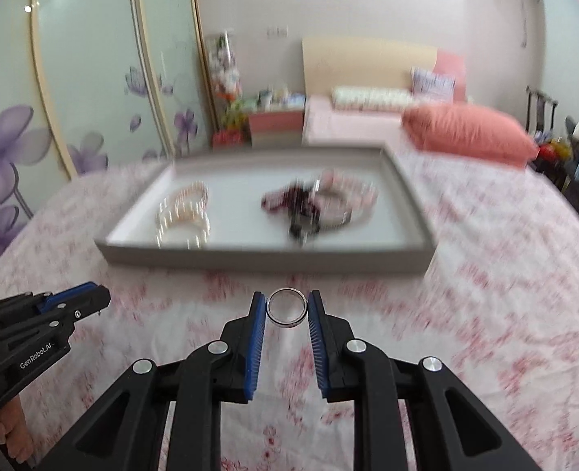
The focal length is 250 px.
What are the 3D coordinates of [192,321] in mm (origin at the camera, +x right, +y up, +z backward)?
(-75, -67, -178)

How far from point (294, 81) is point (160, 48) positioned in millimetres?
1182

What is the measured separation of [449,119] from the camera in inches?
35.20

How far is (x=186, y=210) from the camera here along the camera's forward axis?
29.2 centimetres

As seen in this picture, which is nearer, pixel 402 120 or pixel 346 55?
pixel 402 120

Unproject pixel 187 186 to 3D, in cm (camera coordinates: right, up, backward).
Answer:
(-14.7, 7.1, -33.9)

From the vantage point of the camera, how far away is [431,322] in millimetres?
158

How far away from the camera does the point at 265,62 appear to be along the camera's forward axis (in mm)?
1813

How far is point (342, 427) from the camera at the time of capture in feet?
0.371

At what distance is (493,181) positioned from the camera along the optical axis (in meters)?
0.302

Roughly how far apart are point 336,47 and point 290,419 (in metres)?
2.272

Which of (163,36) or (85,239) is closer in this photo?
(85,239)

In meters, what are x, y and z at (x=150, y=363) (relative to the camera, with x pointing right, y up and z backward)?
(-0.045, -0.041, -0.065)

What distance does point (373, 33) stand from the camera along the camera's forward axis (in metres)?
1.528

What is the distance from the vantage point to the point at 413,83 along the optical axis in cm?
163.5

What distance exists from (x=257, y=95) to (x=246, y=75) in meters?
0.222

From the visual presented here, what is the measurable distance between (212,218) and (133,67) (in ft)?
4.857

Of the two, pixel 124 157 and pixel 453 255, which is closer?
pixel 453 255

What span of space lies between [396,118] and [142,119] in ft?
5.363

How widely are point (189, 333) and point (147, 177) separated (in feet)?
1.114

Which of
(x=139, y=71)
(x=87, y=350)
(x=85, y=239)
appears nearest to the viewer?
(x=87, y=350)

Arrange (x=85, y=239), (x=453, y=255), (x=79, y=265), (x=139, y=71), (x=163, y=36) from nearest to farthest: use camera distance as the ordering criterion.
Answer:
(x=453, y=255) → (x=79, y=265) → (x=85, y=239) → (x=139, y=71) → (x=163, y=36)

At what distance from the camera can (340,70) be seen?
1.742 metres
